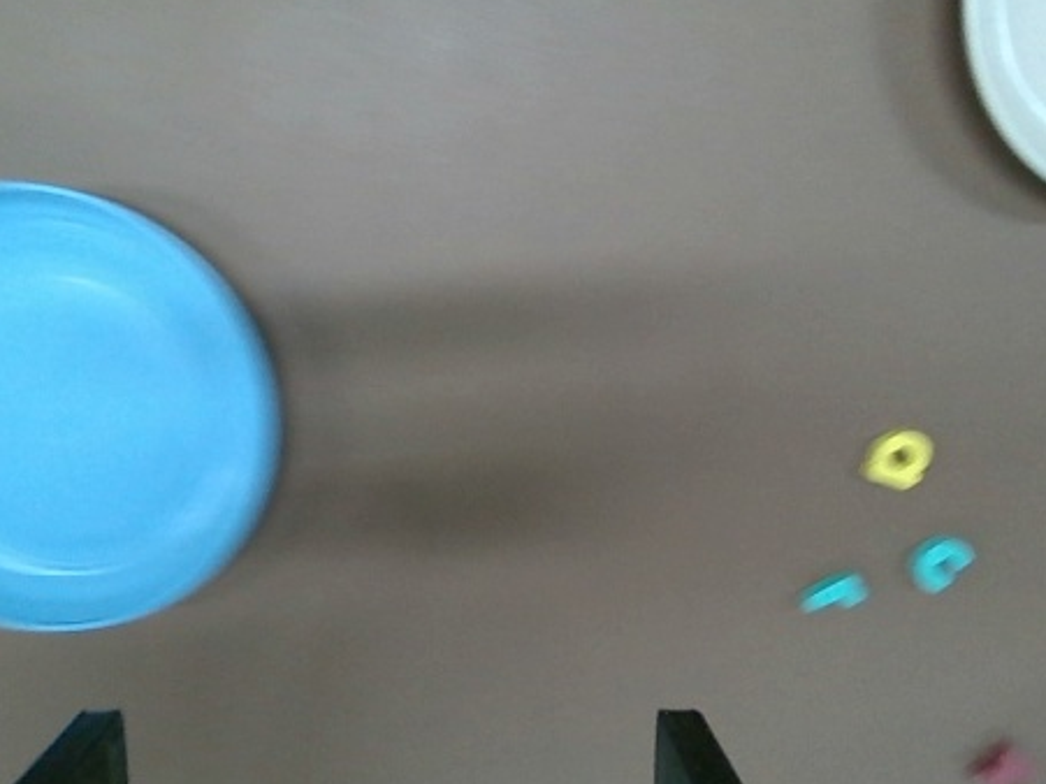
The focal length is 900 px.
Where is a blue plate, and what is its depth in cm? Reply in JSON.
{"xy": [28, 393], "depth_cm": 39.5}
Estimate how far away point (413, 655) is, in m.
0.442
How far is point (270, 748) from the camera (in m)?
0.450
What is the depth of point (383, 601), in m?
0.434
